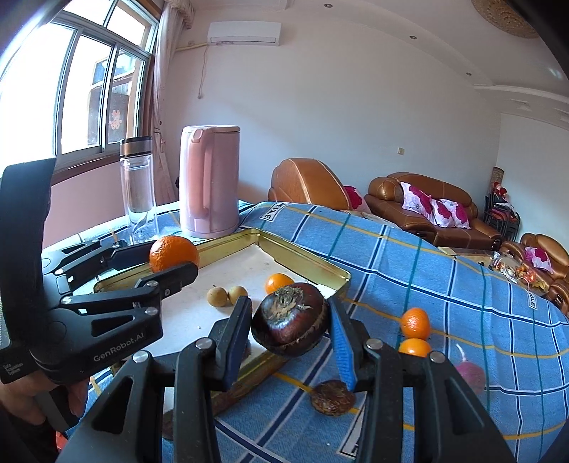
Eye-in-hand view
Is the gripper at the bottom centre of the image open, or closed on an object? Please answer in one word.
Closed
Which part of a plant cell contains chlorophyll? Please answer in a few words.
The chloroplasts
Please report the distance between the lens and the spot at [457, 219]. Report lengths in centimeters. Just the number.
211.0
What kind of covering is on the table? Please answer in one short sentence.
The table is covered with a blue plaid cloth.
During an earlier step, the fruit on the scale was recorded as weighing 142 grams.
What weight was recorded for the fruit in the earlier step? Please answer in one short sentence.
The recorded weight of the fruit was 142 grams.
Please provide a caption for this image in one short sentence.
Robotic grippers handle round fruit above a table in a bright living room.
